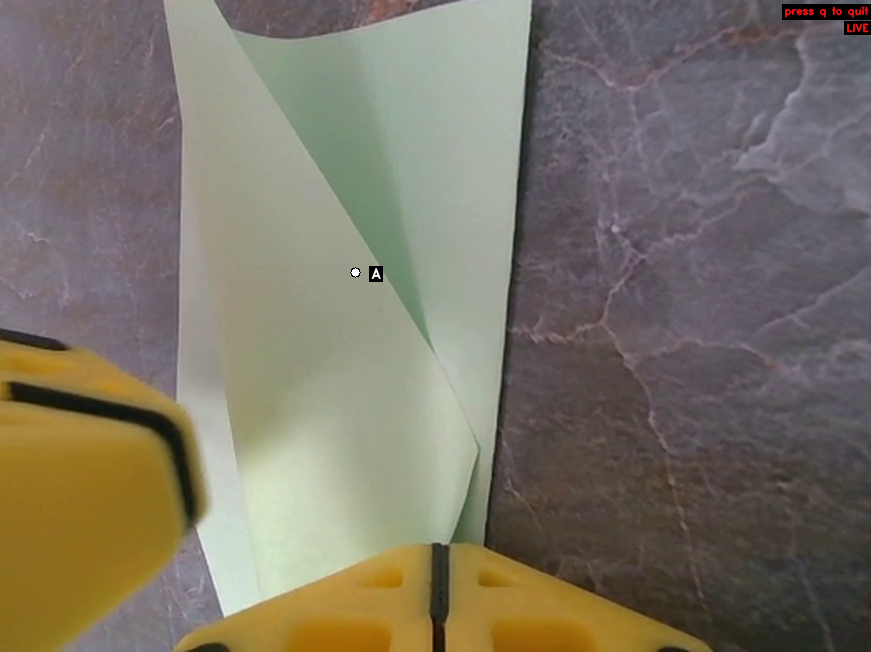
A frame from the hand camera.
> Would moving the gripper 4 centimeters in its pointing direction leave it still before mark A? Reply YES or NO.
NO
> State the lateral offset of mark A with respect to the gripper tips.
1.4 centimeters to the left
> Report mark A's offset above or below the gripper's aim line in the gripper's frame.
3.7 centimeters up
